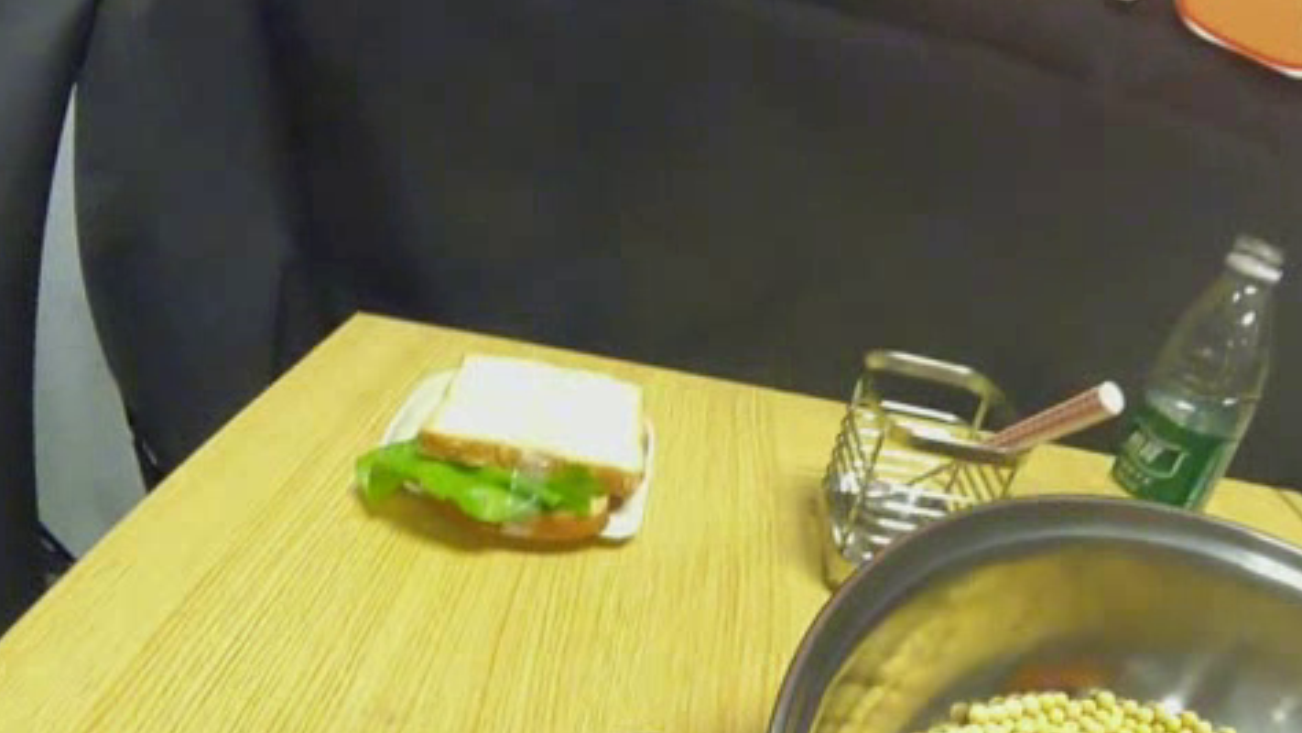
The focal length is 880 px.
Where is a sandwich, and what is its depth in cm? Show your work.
Pixel: (523, 448)
Opposite edges: (420, 421), (641, 476)
Span in the image = √((641 − 420)² + (476 − 421)²) = 228 px
True span ≈ 10.6 cm
Depth = focal length × true span / span in the image = 880 × 10.6 / 228 = 40.9 cm
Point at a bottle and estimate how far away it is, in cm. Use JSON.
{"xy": [1220, 347], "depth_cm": 40.0}
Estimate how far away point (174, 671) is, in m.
0.281
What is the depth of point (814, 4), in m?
0.567
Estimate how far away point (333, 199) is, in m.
0.704
